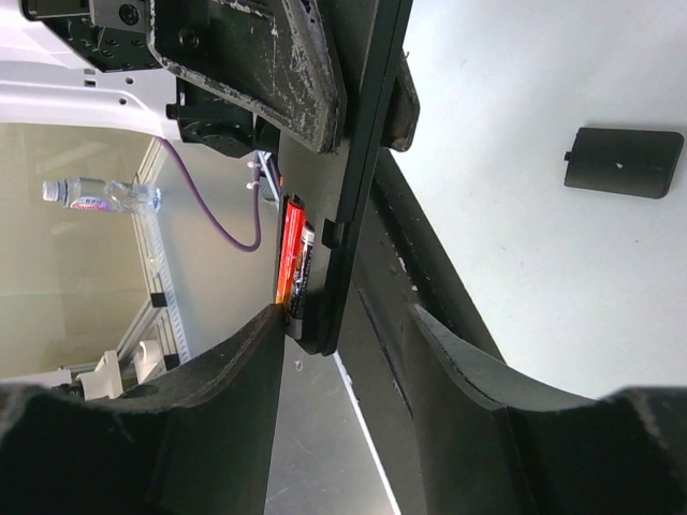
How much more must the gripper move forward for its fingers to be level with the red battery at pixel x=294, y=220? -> 0.4 in
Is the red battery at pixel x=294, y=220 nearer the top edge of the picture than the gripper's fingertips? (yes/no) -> yes
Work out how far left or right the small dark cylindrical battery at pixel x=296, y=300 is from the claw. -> 0.6 in to the left
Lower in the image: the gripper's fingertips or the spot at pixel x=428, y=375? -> the spot at pixel x=428, y=375
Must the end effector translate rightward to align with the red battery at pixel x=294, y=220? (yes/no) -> no
